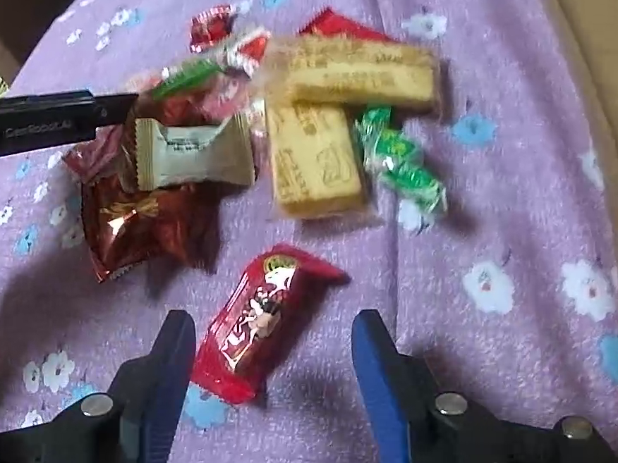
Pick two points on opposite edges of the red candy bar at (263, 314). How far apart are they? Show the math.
True size ~ 6.5 cm
Endpoints: (205, 389), (311, 255)
Apparent size = sqrt((311 - 205)**2 + (389 - 255)**2) = 171 px
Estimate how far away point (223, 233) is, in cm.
20.0
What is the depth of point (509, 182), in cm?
15.0
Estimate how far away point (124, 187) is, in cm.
19.9
